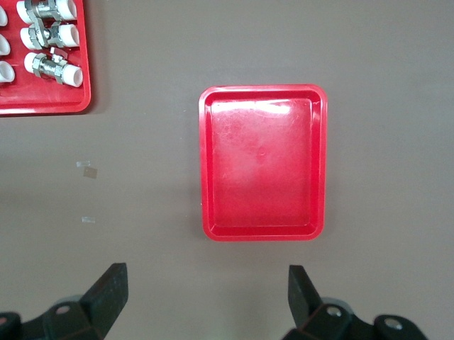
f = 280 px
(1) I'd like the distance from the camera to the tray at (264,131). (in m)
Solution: 0.597
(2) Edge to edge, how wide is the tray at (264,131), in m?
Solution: 0.262
